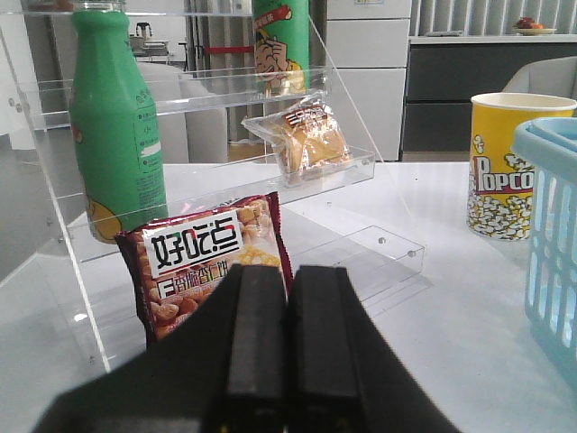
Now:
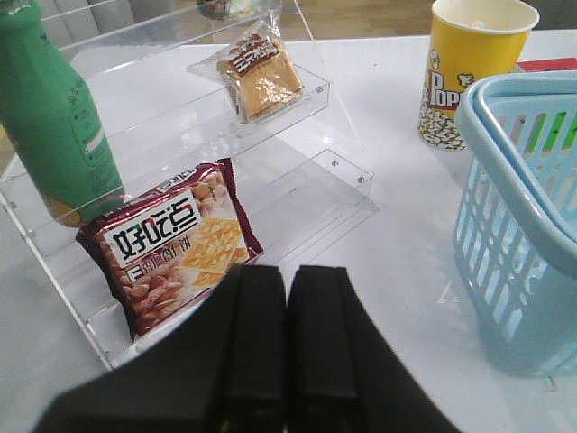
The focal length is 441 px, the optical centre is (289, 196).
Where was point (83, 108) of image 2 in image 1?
[147, 112]
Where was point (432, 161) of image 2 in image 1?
[487, 248]
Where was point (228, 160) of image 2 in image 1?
[275, 194]
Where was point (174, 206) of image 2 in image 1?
[217, 222]
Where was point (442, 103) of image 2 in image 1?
[491, 187]
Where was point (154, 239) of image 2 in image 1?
[192, 253]
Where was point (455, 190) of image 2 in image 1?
[519, 273]
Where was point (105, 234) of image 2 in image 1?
[143, 236]
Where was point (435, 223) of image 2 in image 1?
[500, 299]
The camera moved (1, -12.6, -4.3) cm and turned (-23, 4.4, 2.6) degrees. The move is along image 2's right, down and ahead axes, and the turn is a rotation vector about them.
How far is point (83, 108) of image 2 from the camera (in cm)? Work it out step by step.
In image 1: (147, 112)
Lens distortion: small
Without the rotation = (147, 112) rotated by (23, -4.4, -2.6) degrees = (69, -96)
Disparity in y = -96 - 108 = -204 px
Pixels from centre = -96 - 196 = -292 px
Depth = (focal length * move down - pixels from centre * move ahead) / disparity = (441 * (-12.6) - (-292) * (-4.3)) / (-204) = (-5556.6 - 1255.6) / (-204) = -6812.2 / (-204) = 33.4 cm
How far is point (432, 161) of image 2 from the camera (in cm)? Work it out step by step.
In image 1: (487, 248)
Lens distortion: small
Without the rotation = (487, 248) rotated by (23, -4.4, -2.6) degrees = (452, 60)
Disparity in y = 60 - 161 = -101 px
Pixels from centre = 60 - 196 = -136 px
Depth = (focal length * move down - pixels from centre * move ahead) / disparity = (441 * (-12.6) - (-136) * (-4.3)) / (-101) = (-5556.6 - 584.8) / (-101) = -6141.4 / (-101) = 60.8 cm
